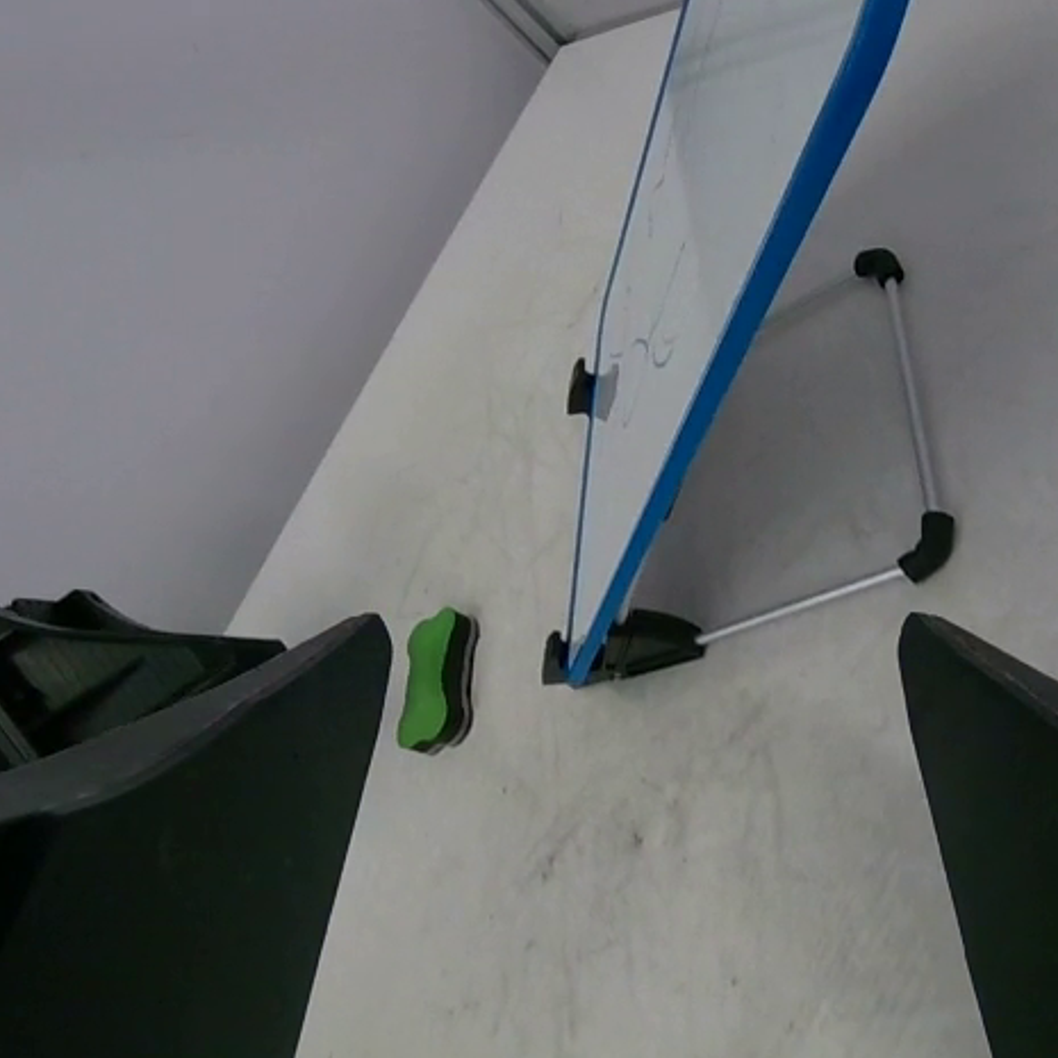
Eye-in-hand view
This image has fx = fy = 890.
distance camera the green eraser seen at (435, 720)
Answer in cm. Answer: It's roughly 43.5 cm from the lens.
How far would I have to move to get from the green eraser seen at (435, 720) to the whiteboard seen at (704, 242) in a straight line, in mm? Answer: Estimated: 299 mm.
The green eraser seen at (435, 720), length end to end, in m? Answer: 0.075 m or so.
